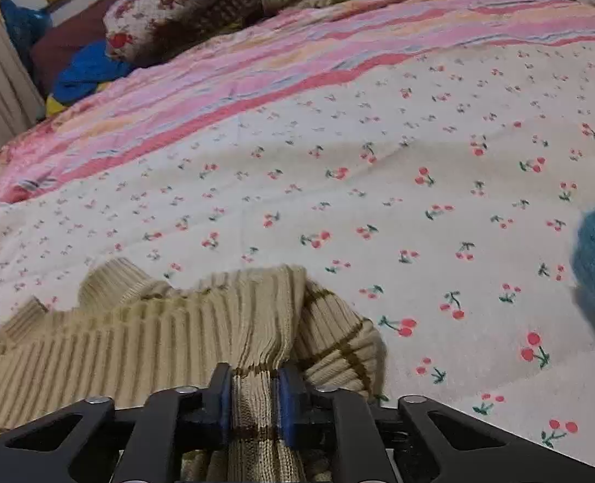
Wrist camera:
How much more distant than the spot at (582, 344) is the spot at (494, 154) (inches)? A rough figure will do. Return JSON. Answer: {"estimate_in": 5}
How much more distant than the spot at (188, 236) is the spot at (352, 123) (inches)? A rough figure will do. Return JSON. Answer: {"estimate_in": 2}
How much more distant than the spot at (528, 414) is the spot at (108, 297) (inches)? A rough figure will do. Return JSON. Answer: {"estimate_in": 4}
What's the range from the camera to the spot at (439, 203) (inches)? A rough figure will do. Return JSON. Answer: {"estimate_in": 10}
